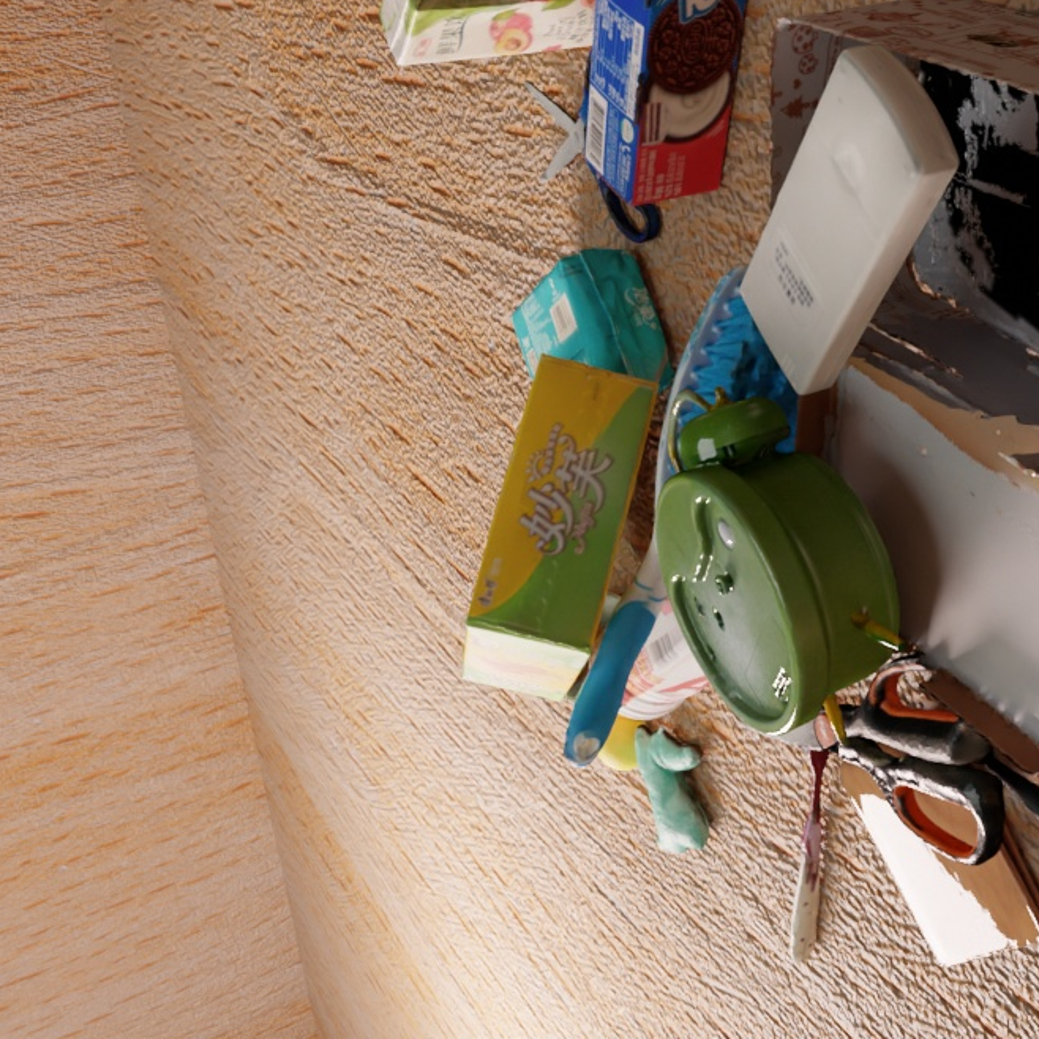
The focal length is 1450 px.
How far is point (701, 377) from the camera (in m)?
0.722
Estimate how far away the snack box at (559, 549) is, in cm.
84.9
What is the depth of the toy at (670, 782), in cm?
97.6
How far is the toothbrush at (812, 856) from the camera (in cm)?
83.7
